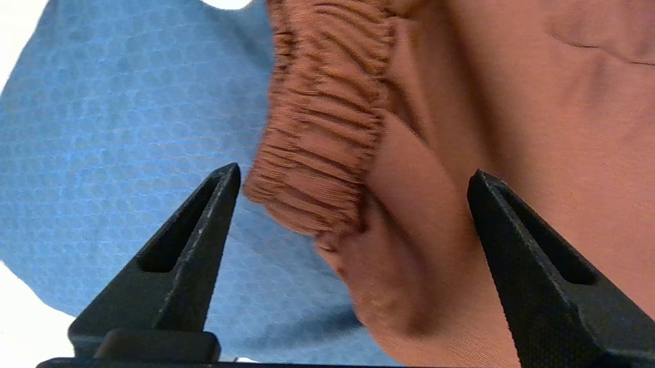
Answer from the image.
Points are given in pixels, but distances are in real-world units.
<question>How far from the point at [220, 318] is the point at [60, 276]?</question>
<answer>about 91 millimeters</answer>
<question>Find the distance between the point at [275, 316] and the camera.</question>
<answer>about 170 millimeters</answer>
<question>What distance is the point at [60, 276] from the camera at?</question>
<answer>about 179 millimeters</answer>
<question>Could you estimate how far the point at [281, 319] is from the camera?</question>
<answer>about 170 millimeters</answer>
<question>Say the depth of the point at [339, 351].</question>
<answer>about 170 millimeters</answer>
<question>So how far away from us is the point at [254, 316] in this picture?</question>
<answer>about 172 millimeters</answer>
